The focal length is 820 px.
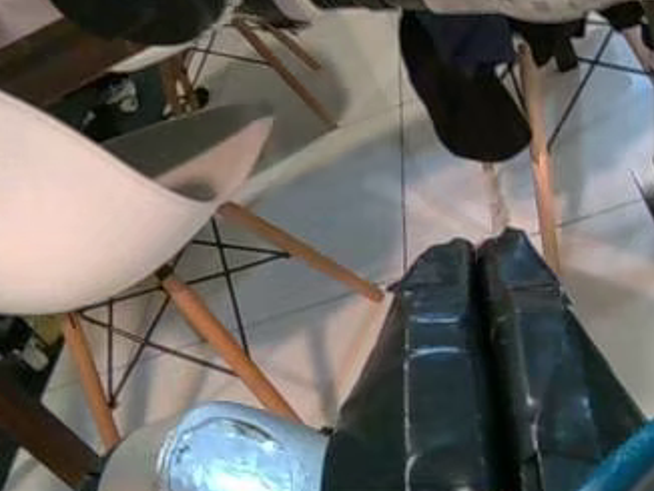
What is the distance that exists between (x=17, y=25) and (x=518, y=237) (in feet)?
3.25

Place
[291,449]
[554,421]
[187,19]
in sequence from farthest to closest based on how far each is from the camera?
[291,449] → [187,19] → [554,421]

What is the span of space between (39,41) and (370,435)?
94.9 cm

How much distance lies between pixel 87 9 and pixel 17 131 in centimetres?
63.6

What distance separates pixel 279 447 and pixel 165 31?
0.19 m

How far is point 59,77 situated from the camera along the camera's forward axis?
0.94 meters

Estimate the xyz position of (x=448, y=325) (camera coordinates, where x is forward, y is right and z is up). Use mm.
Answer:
(78, 12, -8)

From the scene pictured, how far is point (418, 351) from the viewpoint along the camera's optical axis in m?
0.07

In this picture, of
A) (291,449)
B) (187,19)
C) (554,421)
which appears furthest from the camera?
(291,449)

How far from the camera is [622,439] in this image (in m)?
0.07

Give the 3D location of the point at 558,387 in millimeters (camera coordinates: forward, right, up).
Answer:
(71, 21, -13)

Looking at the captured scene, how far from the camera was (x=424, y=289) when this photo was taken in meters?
0.09

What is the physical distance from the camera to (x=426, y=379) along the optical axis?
72 millimetres

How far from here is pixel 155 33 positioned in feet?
0.94

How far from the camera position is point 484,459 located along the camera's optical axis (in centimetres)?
6.6

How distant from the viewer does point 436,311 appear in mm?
80

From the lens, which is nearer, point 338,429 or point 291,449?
point 338,429

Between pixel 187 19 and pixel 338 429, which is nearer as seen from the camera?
pixel 338 429

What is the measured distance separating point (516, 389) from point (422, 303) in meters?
0.01

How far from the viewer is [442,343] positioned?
75mm

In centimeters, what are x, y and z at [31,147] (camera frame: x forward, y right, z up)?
(88.4, -31.5, 10.7)

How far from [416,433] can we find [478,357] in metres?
0.01
